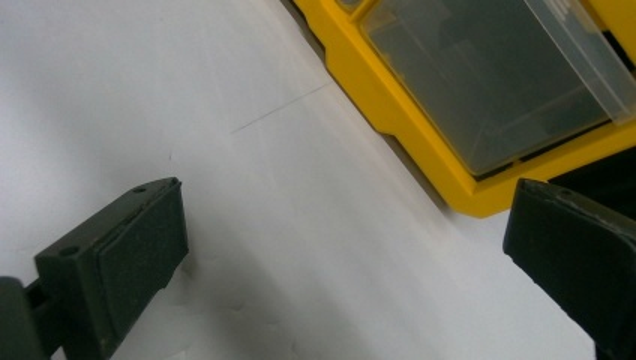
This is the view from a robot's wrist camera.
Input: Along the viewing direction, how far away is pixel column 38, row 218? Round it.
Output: 9 cm
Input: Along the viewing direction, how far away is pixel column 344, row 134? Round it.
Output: 18 cm
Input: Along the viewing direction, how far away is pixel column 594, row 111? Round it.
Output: 14 cm
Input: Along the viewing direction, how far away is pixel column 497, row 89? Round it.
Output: 16 cm
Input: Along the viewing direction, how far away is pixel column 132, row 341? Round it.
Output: 9 cm
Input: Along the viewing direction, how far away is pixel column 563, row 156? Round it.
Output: 15 cm
